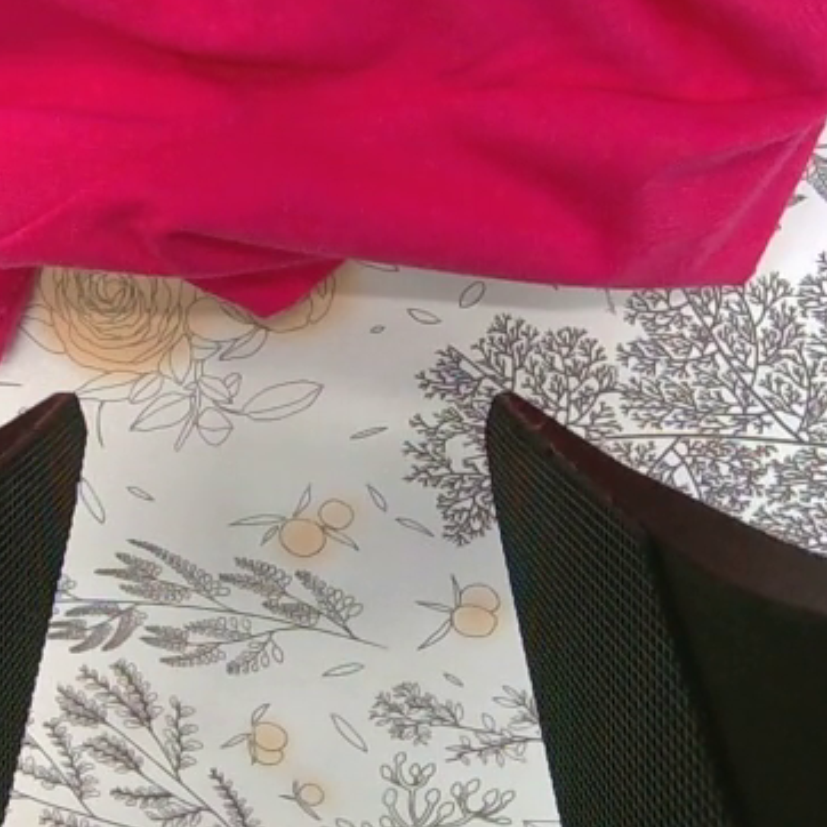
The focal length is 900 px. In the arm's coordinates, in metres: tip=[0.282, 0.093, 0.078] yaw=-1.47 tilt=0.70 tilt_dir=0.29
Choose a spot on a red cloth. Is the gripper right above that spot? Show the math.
Red cloth: at (236, 14)
Going straight down, the gripper lands at: (330, 328)
Offset right in the picture ≈ -0.013 m
Offset up in the picture ≈ 0.068 m
Picture right, in the arm's axes = (cos(yaw), sin(yaw)) = (cos(-1.47), sin(-1.47)) = (0.101, -0.995)
Picture up, in the arm's axes = (-sin(yaw), cos(yaw)) = (0.995, 0.101)
Move = offset right * picture right + offset up * picture up = -0.013 * (0.101, -0.995) + 0.068 * (0.995, 0.101) = (0.066, 0.020) m
Goal = tip + move = (0.282, 0.093) + (0.066, 0.020) = (0.348, 0.113) m
Distance to move = sqrt(0.066^2 + 0.020^2) = 0.069 m
Lined up (within 0.02 m)? 0.069 >= 0.02, so no
